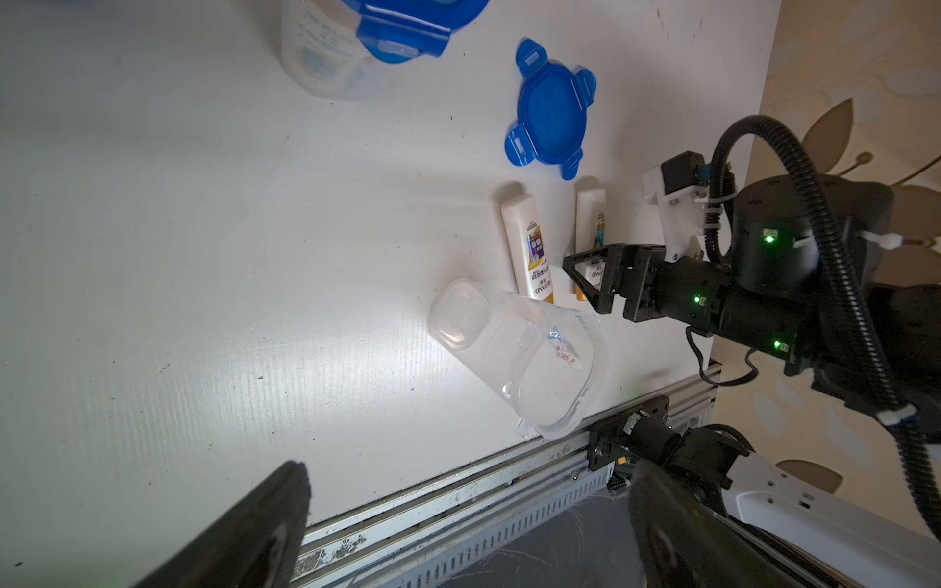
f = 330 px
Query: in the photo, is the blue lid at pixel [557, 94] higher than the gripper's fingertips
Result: Yes
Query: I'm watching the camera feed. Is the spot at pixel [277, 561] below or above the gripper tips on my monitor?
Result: Below
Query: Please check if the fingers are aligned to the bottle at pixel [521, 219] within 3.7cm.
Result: No
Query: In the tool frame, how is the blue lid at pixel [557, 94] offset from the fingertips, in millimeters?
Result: right: 87, up: 106, forward: 309
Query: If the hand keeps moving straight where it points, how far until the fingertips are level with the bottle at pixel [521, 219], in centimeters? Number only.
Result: 24.5
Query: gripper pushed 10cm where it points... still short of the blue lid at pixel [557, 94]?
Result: Yes
